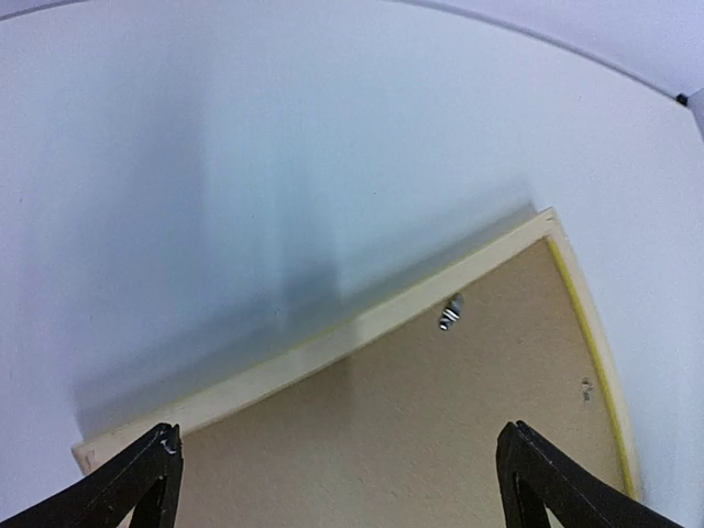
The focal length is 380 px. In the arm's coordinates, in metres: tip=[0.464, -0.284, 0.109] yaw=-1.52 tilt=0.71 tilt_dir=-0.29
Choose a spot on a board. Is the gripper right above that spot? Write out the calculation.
Board: at (440, 430)
Spot straight below the gripper: (287, 398)
Offset right in the picture ≈ 0.091 m
Offset up in the picture ≈ -0.025 m
Picture right, in the arm's axes = (cos(yaw), sin(yaw)) = (cos(-1.52), sin(-1.52)) = (0.051, -0.999)
Picture up, in the arm's axes = (-sin(yaw), cos(yaw)) = (0.999, 0.051)
Move = offset right × picture right + offset up × picture up = 0.091 × (0.051, -0.999) + (-0.025) × (0.999, 0.051) = (-0.020, -0.092) m
Target = tip + move = (0.464, -0.284) + (-0.020, -0.092) = (0.444, -0.376) m
Distance to move = √((-0.020)² + (-0.092)²) = 0.094 m
Lined up (within 0.02 m)? 0.094 ≥ 0.02, so no
